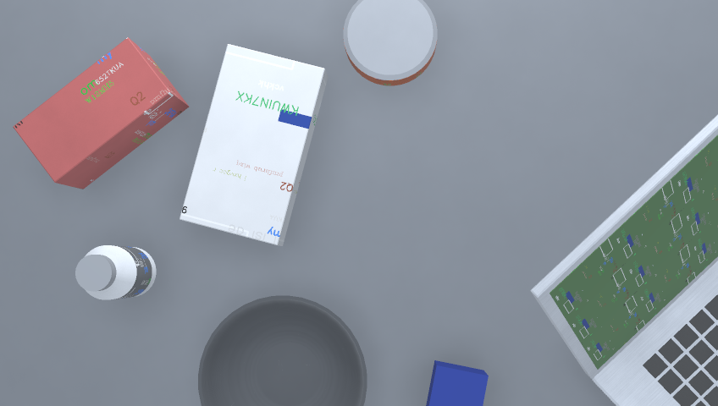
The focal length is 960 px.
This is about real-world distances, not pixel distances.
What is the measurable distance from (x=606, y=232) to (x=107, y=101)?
431 mm

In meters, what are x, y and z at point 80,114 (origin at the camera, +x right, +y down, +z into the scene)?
(-0.240, -0.076, 0.824)

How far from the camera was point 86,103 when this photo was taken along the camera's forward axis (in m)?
0.824

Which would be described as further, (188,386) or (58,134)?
(188,386)

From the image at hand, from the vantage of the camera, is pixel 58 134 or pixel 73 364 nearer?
pixel 58 134

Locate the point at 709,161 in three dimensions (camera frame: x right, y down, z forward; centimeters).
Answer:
(25.9, -3.1, 70.8)

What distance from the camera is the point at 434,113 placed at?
0.887 metres

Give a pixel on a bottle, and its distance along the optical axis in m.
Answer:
(116, 272), 0.793 m

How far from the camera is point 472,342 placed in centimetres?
87.2

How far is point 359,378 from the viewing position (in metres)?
0.838

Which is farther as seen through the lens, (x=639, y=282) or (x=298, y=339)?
(x=298, y=339)

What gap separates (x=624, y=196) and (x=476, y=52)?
0.190 metres

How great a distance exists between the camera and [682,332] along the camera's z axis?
0.852 m

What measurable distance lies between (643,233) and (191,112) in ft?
1.393

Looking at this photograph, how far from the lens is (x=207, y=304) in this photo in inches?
34.82

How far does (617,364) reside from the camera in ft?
2.801

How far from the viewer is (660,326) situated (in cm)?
85.4

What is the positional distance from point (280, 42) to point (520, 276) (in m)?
0.311
